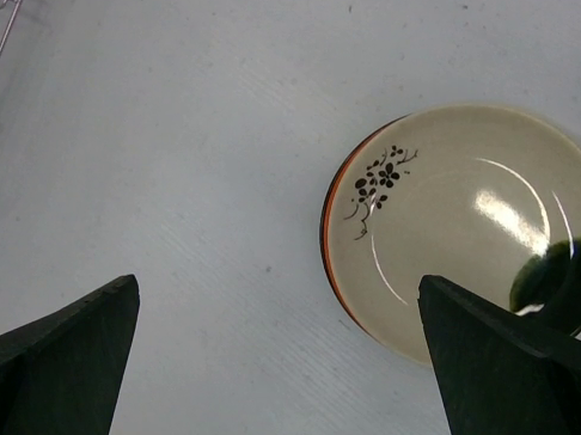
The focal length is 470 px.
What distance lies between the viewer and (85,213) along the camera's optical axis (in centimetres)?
36.2

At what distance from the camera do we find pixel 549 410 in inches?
3.10

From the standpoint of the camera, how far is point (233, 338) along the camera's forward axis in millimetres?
325

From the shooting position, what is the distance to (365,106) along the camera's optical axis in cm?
30.9

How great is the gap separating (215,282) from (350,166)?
12.5cm

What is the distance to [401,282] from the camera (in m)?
0.291

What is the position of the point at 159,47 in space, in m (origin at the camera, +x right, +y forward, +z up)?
(-0.099, 0.352, 0.129)

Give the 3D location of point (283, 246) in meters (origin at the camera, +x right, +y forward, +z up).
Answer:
(-0.005, 0.319, -0.020)

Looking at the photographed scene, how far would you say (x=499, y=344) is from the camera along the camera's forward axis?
0.313ft

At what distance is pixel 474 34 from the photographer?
29.3cm

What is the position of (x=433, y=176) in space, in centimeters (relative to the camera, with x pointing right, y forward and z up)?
(8.7, 28.9, 2.5)

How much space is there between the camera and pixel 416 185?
0.952 feet

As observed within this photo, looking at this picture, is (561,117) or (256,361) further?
(256,361)

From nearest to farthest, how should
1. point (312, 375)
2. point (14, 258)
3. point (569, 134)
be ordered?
1. point (569, 134)
2. point (312, 375)
3. point (14, 258)

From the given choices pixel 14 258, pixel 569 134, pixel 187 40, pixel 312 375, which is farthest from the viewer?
pixel 14 258

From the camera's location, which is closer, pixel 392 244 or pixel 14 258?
pixel 392 244

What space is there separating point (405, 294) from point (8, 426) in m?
0.242

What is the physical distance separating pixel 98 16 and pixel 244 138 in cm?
16.4

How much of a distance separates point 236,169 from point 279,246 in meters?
0.063

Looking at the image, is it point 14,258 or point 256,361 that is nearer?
point 256,361

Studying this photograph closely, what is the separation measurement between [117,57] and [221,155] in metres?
0.121

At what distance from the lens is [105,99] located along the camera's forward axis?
1.190 feet

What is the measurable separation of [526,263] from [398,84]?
0.440 feet
